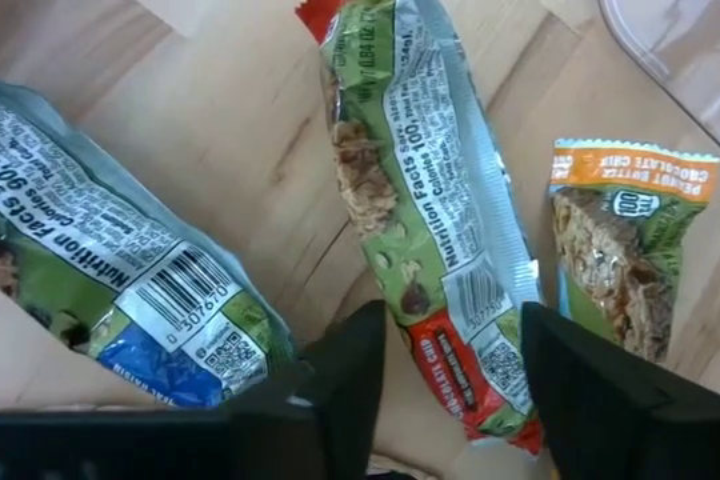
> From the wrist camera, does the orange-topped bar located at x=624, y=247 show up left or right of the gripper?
The answer is right.
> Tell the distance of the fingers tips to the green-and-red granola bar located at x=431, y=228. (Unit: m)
0.025 m in a straight line.
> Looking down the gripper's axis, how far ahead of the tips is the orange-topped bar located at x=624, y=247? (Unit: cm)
Looks like 0.9 cm.
